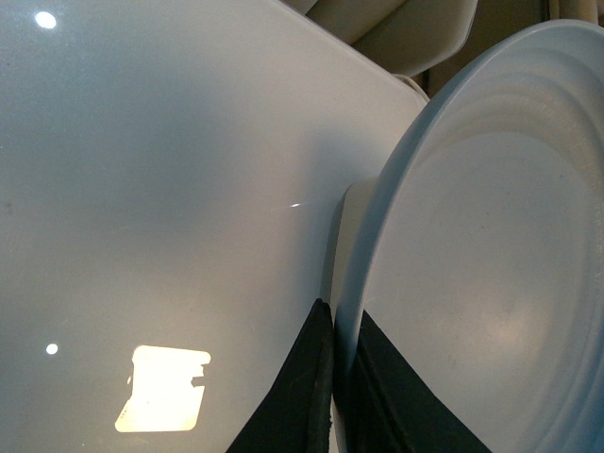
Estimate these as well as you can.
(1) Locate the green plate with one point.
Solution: Not in view
(2) what is distance of the pale plate at (472, 284) to the camera
Report lengths in centimeters. Roughly is fine. Digits only.
Solution: 14
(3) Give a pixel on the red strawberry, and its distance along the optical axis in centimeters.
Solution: No red strawberry visible
(4) Depth to the point at (306, 373), please. Report lengths in centimeters. Roughly is fine. Digits only.
Solution: 7
